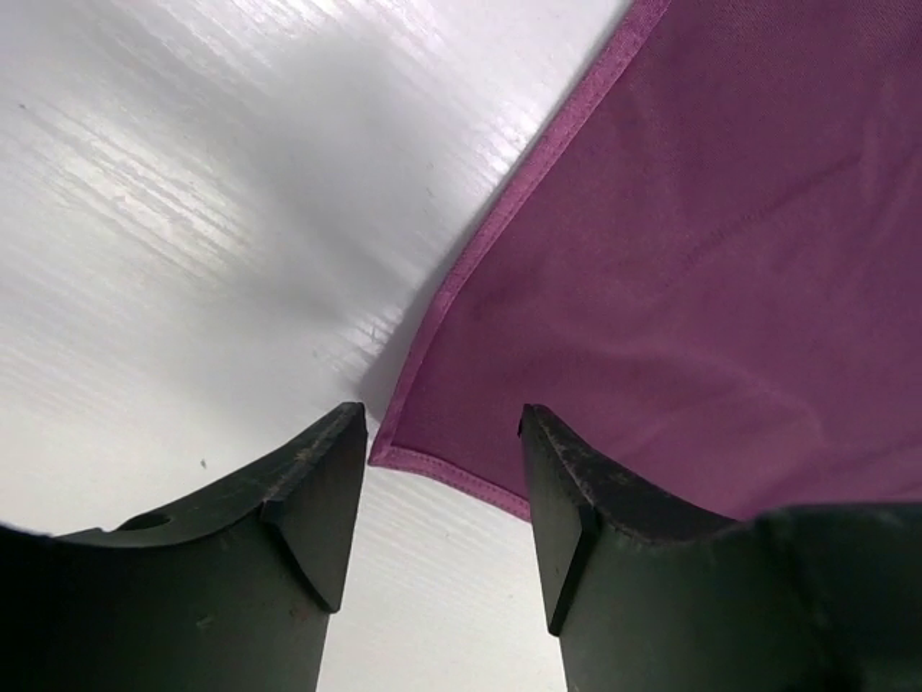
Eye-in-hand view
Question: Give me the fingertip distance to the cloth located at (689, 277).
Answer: 4.0 inches

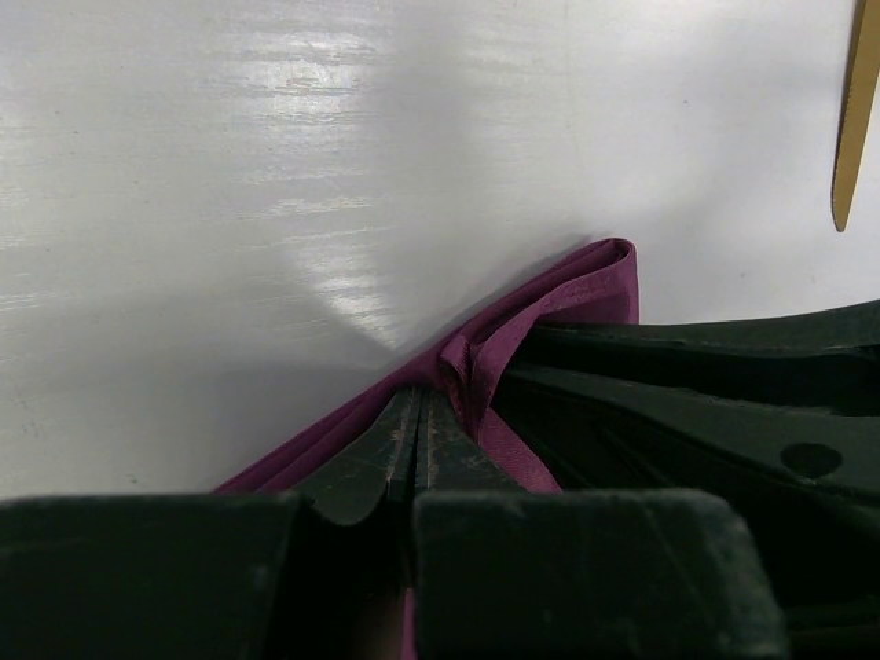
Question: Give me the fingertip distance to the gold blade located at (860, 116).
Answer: 8.5 inches

